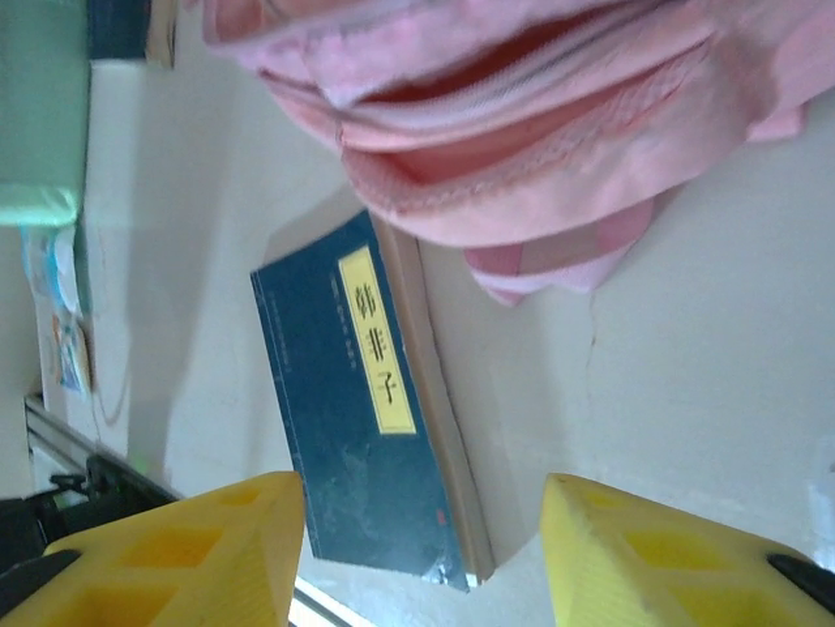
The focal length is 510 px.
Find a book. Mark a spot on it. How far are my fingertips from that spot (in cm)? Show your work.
Where the fingertips would meet: pixel (422, 497), depth ~ 9.4 cm
Book: pixel (352, 405), depth ~ 27.8 cm
Forward = object depth - fingertip depth = 27.8 - 9.4 = 18.4 cm
Right of the fingertips ~ -3.5 cm
Down from the fingertips ~ 1.6 cm
Distance = sqrt(forward**2 + right**2 + down**2) = sqrt(18.4**2 + (-3.5)**2 + 1.6**2) = 18.8 cm
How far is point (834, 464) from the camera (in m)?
0.16
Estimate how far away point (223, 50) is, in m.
0.20
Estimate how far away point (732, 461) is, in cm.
18.0
